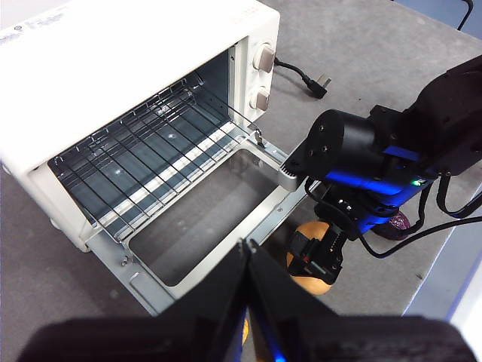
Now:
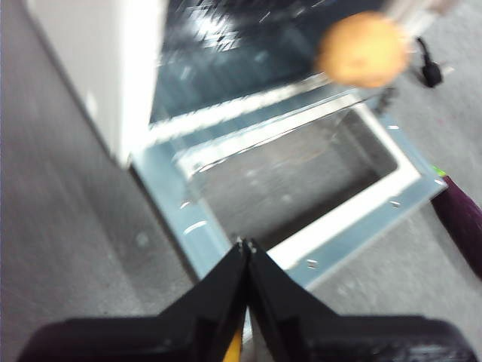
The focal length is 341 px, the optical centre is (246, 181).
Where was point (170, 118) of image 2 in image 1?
[110, 210]
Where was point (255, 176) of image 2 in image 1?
[185, 223]
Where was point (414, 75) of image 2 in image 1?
[306, 93]
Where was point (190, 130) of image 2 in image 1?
[122, 213]
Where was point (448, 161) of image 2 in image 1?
hidden
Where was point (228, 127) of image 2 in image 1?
[150, 199]
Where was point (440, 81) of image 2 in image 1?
[325, 91]
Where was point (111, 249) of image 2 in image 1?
[94, 305]
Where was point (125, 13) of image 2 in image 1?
[30, 191]
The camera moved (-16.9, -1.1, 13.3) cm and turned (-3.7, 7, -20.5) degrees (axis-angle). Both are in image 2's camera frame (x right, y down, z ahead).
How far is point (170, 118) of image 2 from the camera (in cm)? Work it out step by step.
Match in image 1: (110, 210)
Lens distortion: small
Corrected for the turn = (110, 210) rotated by (3.7, -7, 20.5) degrees = (62, 129)
Disparity in x = 62 − 170 = -108 px
Pixels from centre = 62 − 246 = -184 px
Depth = (focal length × move right − pixels from centre × move ahead) / disparity = (341 × (-16.9) − (-184) × 13.3) / (-108) = (-5762.9 − (-2447.2)) / (-108) = -3315.7 / (-108) = 30.7 cm
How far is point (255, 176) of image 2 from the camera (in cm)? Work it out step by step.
Match in image 1: (185, 223)
Lens distortion: small
Corrected for the turn = (185, 223) rotated by (3.7, -7, 20.5) degrees = (135, 170)
Disparity in x = 135 − 255 = -120 px
Pixels from centre = 135 − 246 = -111 px
Depth = (focal length × move right − pixels from centre × move ahead) / disparity = (341 × (-16.9) − (-111) × 13.3) / (-120) = (-5762.9 − (-1476.3)) / (-120) = -4286.6 / (-120) = 35.7 cm
